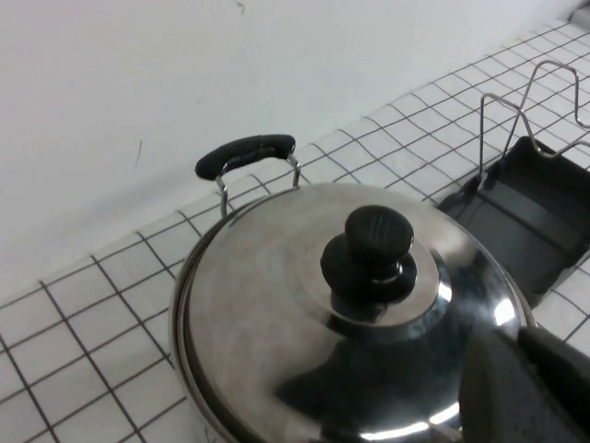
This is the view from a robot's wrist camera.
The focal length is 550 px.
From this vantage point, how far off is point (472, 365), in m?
Around 0.106 meters.
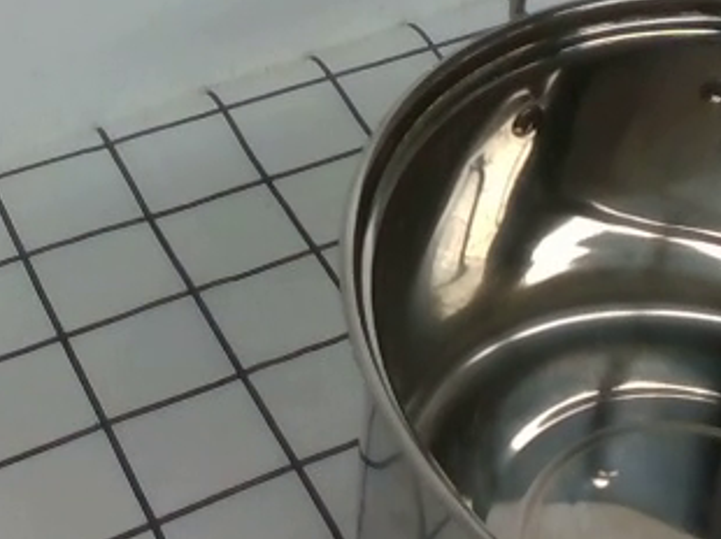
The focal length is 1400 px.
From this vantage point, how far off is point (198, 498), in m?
Around 0.459 meters.
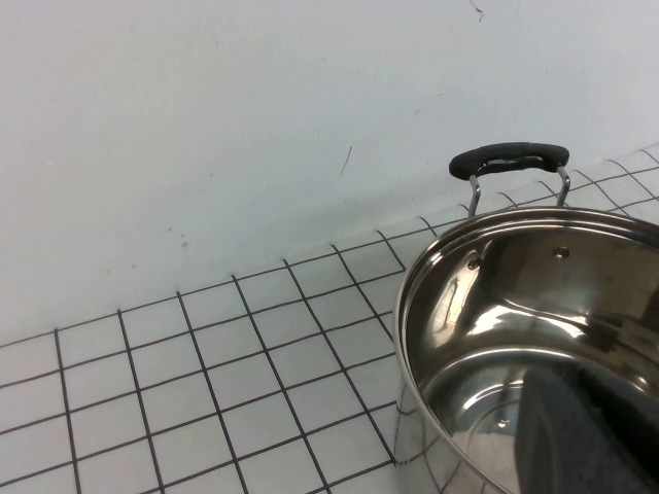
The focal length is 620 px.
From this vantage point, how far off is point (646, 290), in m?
Around 0.423 meters.
